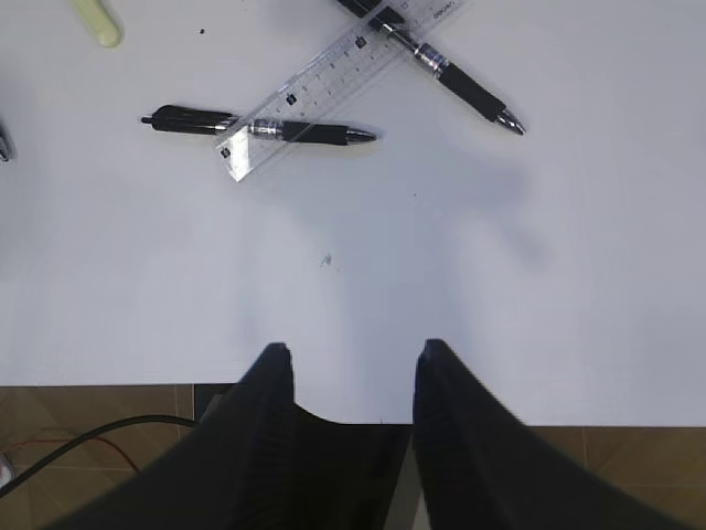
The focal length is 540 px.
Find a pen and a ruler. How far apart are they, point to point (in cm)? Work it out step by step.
Pen: pixel (388, 22), depth ~ 29.5 cm
Ruler: pixel (337, 74), depth ~ 30.3 cm
Gap across the image ~ 3.8 cm
Depth gap = 30.3 - 29.5 = 0.8 cm
Distance = sqrt(gap across the image**2 + depth gap**2) = sqrt(3.8**2 + 0.8**2) = 3.9 cm
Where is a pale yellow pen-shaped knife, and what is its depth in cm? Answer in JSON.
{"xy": [108, 30], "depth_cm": 34.0}
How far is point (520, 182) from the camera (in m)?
0.292
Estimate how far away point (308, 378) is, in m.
0.324
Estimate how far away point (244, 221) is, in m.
0.329
